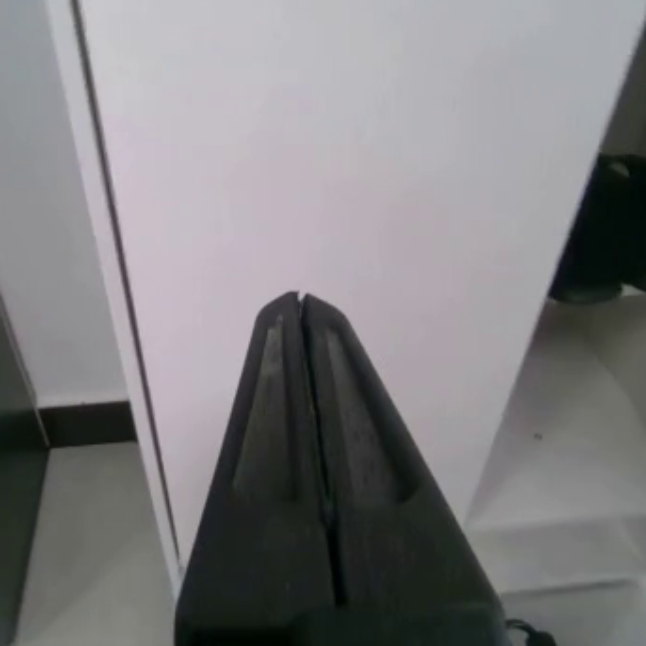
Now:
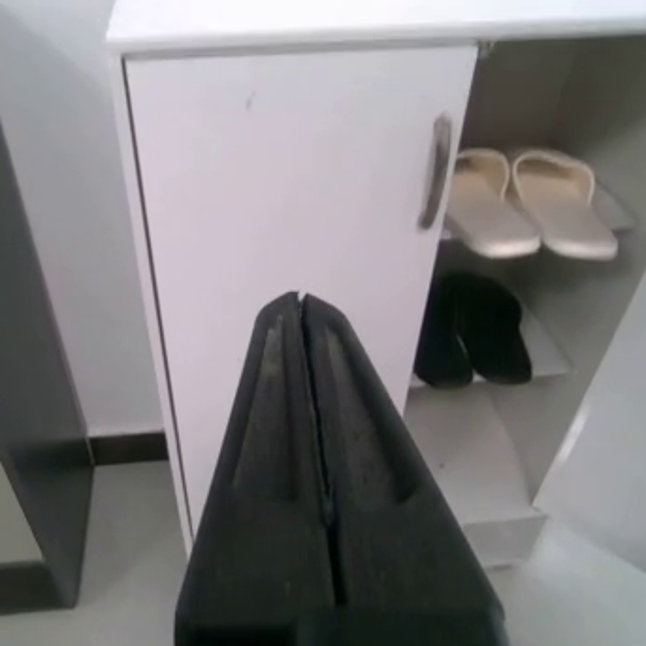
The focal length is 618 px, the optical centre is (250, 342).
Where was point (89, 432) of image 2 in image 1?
[39, 402]
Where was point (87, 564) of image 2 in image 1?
[32, 582]
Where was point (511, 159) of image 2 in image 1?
out of view
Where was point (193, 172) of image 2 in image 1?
out of view
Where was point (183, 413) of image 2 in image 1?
[154, 333]
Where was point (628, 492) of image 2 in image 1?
out of view
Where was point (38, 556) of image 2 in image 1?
out of view
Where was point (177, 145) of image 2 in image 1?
out of view
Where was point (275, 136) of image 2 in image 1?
out of view
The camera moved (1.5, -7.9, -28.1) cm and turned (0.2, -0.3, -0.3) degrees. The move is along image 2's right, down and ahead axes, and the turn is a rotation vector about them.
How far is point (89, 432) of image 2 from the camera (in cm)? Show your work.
Match in image 1: (39, 402)
Lens distortion: small
Without the rotation = (39, 402) rotated by (-0.2, 0.3, 0.3) degrees = (42, 403)
Parallax in x = 42 − 89 = -47 px
Pixels from centre = 42 − 250 = -208 px
Depth = (focal length × move right − pixels from centre × move ahead) / parallax = (618 × 1.5 − (-208) × (-28.1)) / (-47) = (927 − 5844.8) / (-47) = -4917.8 / (-47) = 104.6 cm
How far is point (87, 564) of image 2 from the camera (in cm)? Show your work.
Match in image 1: (32, 582)
Lens distortion: small
Without the rotation = (32, 582) rotated by (-0.2, 0.3, 0.3) degrees = (34, 583)
Parallax in x = 34 − 87 = -53 px
Pixels from centre = 34 − 250 = -216 px
Depth = (focal length × move right − pixels from centre × move ahead) / parallax = (618 × 1.5 − (-216) × (-28.1)) / (-53) = (927 − 6069.6) / (-53) = -5142.6 / (-53) = 97.0 cm
